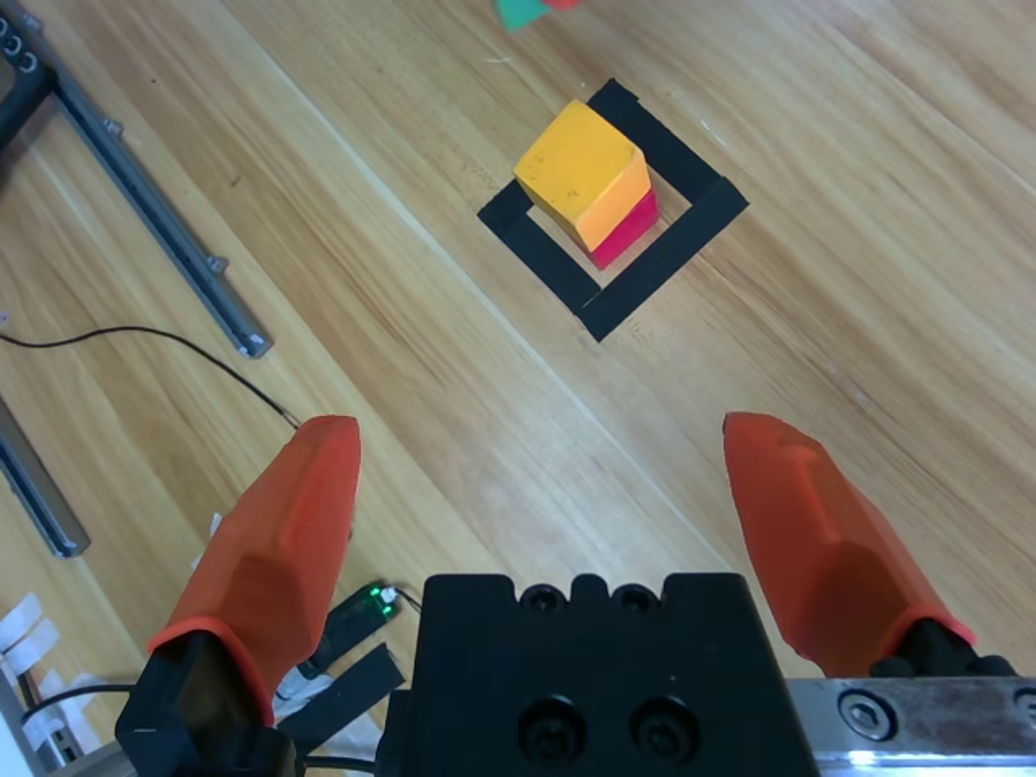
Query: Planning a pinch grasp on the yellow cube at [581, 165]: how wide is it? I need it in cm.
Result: about 5.0 centimetres
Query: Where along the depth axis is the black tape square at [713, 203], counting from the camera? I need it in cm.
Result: about 32.2 centimetres
